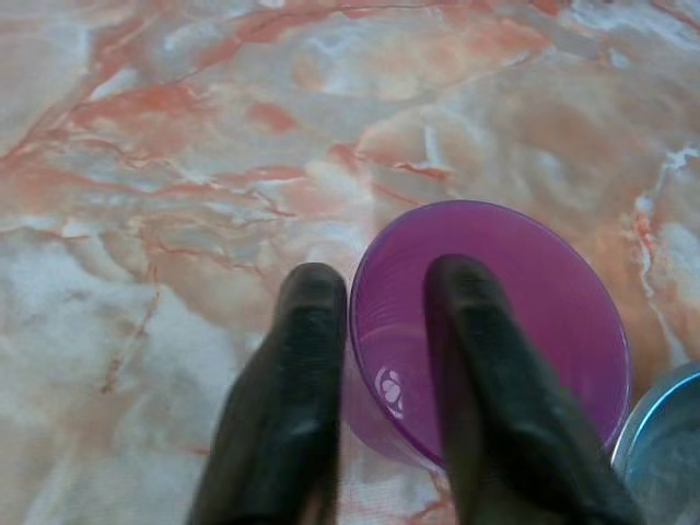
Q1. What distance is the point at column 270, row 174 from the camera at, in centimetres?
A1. 22.1 centimetres

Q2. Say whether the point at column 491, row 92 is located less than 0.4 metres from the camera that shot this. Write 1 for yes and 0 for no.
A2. 1

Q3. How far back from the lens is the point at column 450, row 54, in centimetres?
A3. 29.7 centimetres

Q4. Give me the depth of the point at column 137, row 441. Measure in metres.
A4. 0.153 metres

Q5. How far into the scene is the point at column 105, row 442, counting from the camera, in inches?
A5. 5.9 inches

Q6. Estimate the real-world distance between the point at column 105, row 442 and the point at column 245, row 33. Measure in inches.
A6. 9.3 inches

